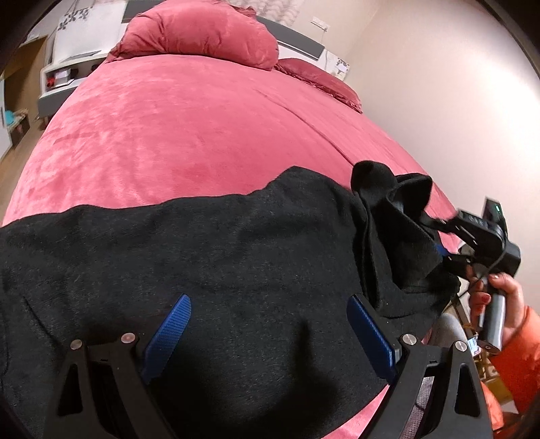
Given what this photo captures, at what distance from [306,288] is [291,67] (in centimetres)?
155.0

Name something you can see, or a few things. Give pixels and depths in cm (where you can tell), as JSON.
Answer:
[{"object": "pale wall", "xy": [456, 101]}, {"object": "large black garment", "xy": [209, 257]}, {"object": "red bed", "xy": [189, 128], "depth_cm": 24.1}, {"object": "orange sleeve", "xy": [516, 358]}]

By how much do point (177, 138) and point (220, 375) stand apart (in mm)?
249

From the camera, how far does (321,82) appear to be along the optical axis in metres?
1.087

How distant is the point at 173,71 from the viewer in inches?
15.22

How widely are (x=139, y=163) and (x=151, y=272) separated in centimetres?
13.0

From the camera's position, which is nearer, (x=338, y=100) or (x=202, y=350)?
(x=202, y=350)

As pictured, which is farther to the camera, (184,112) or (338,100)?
(338,100)

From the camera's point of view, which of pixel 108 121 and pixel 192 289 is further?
pixel 108 121

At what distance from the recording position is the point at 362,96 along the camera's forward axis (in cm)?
171.8

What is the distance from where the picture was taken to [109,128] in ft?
0.634

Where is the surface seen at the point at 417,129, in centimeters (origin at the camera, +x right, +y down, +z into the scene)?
(139.6, -96.1, 133.2)

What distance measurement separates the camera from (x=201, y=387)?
93 millimetres

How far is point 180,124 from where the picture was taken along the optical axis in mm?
240

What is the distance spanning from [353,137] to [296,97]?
23.1 centimetres

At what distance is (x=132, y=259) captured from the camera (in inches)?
4.64

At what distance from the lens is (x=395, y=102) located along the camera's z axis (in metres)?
1.434

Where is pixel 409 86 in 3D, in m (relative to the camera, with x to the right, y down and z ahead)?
(1.395, -1.434, 1.245)
